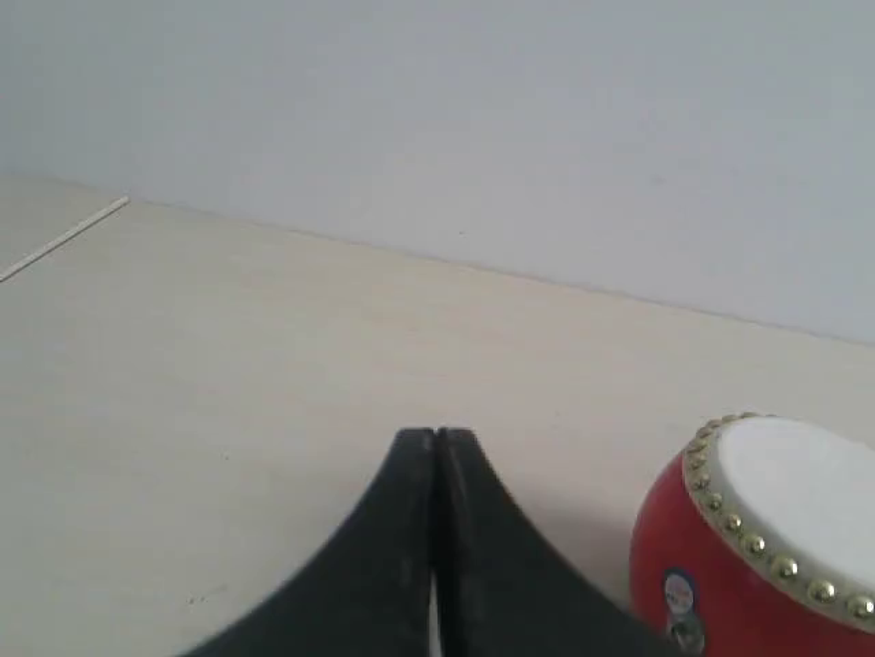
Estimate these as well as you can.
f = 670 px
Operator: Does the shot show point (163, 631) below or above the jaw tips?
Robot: below
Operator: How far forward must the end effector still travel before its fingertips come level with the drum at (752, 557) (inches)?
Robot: 4.4
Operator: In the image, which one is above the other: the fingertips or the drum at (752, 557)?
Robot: the fingertips
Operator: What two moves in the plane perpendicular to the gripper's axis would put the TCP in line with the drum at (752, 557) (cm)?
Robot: right 12.2; down 11.5
